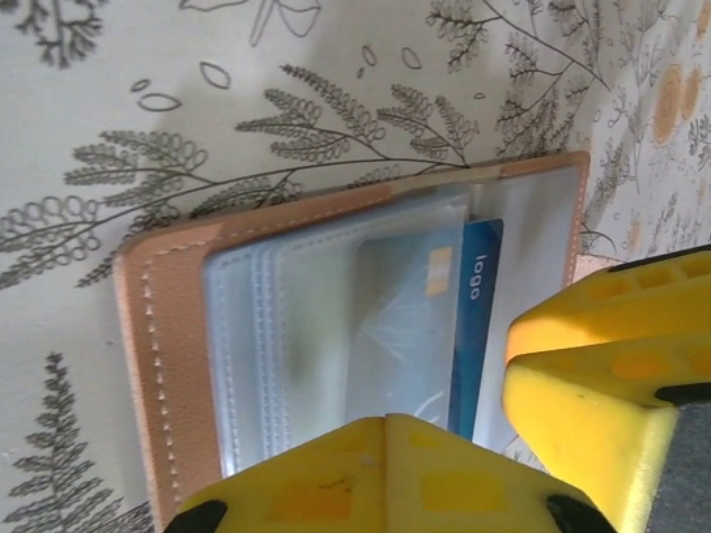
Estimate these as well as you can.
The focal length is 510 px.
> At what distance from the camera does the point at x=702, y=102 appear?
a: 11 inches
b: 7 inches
a
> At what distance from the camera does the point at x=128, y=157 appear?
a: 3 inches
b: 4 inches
a
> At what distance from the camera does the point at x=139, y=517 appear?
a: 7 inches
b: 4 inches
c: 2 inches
b
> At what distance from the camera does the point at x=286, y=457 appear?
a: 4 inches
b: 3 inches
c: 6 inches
b
